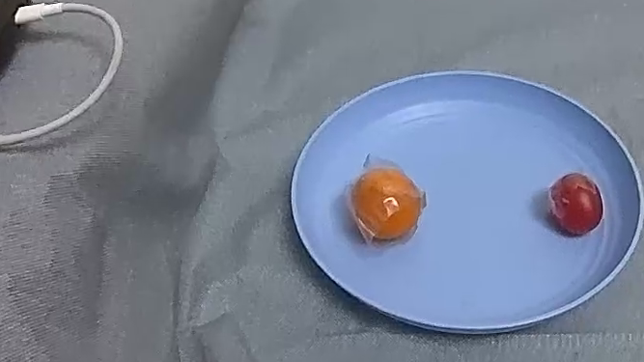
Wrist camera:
If this photo were rotated 90 degrees counterclockwise, would the wrapped orange fruit at pixel (386, 204) be above or below the red fruit at pixel (574, 204)?
below

If the image is turned a quarter turn counterclockwise, does the red fruit at pixel (574, 204) end up higher or lower than the wrapped orange fruit at pixel (386, 204)?
higher

Which side of the photo is the blue plate at pixel (466, 291) not on, right or left?
left

